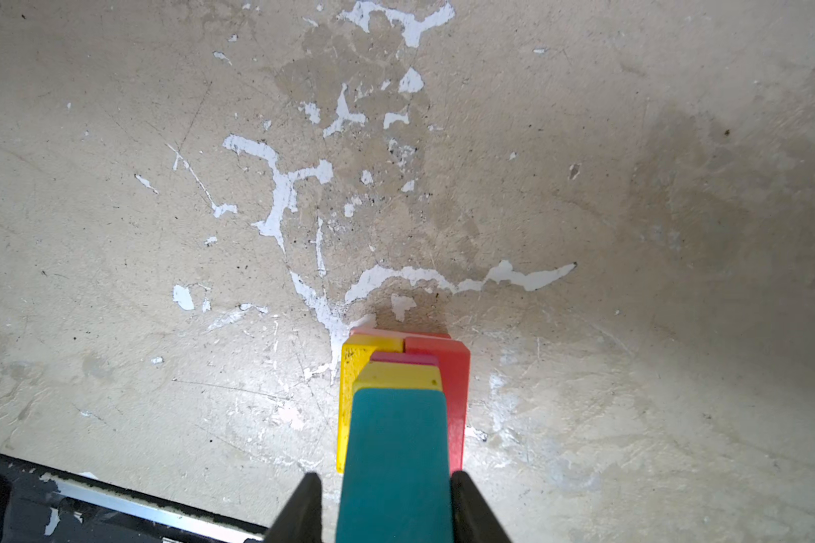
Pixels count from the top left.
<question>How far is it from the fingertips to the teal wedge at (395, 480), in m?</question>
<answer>0.009 m</answer>
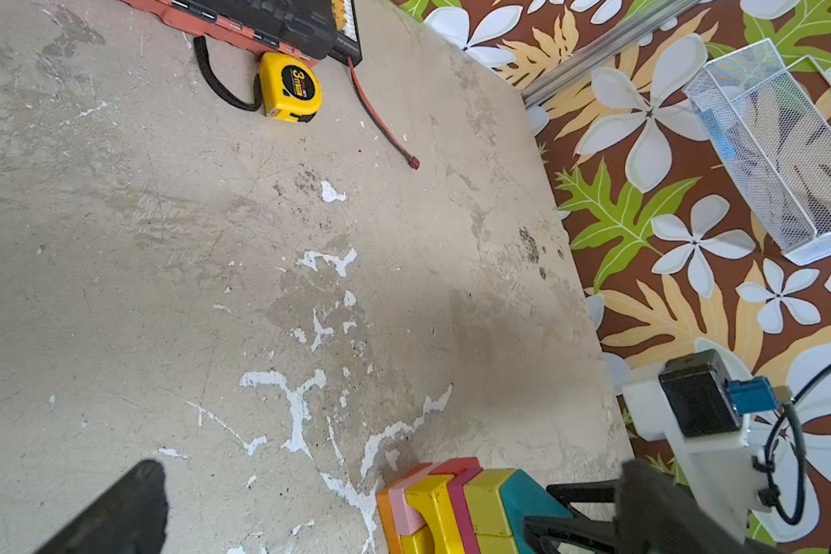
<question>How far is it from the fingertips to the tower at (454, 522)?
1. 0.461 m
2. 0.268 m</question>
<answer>2. 0.268 m</answer>
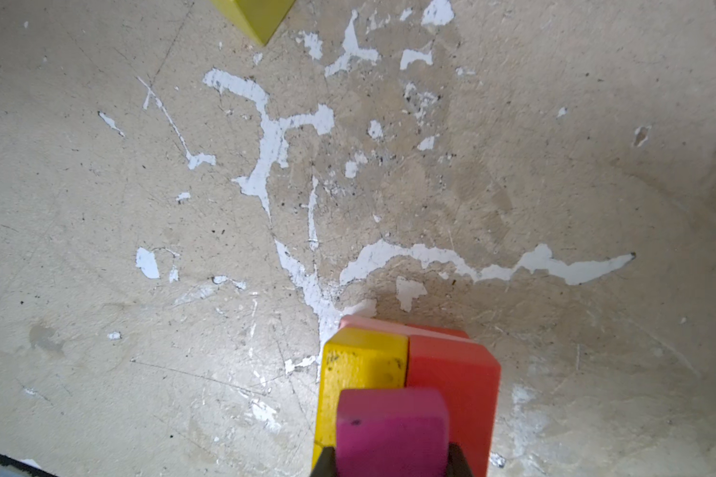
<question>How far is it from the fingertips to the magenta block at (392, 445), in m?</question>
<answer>0.021 m</answer>
